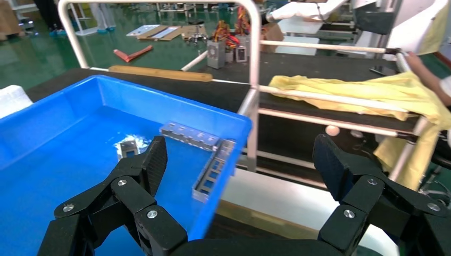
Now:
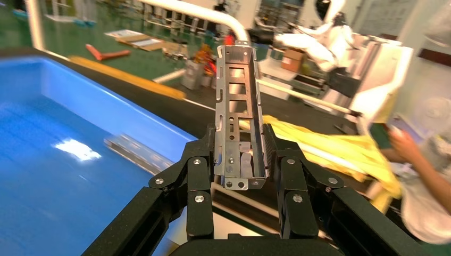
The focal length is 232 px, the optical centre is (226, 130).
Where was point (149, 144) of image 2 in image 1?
[192, 125]
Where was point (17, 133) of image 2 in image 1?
[96, 137]
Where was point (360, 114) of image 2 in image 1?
[398, 51]
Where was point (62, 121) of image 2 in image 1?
[123, 121]
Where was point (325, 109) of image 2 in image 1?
[360, 54]
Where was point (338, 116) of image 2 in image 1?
[374, 58]
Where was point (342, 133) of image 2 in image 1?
[380, 75]
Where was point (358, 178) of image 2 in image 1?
[401, 117]
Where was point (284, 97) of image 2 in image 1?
[312, 53]
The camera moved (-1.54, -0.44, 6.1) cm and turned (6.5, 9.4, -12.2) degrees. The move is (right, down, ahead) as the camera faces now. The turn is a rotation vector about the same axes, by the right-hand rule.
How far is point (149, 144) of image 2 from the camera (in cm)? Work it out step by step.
In image 1: (192, 125)
Lens distortion: small
With the camera's turn undone = (192, 125) rotated by (-6.5, -9.4, 12.2) degrees = (151, 140)
Shift in y = 140 - 144 = -4 px, too small to triangulate
Depth ≈ 38.0 cm
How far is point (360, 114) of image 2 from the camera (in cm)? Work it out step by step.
In image 1: (398, 51)
Lens distortion: small
With the camera's turn undone = (398, 51) rotated by (-6.5, -9.4, 12.2) degrees = (351, 115)
Shift in x = 351 - 360 = -9 px, too small to triangulate
Depth ≈ 137.1 cm
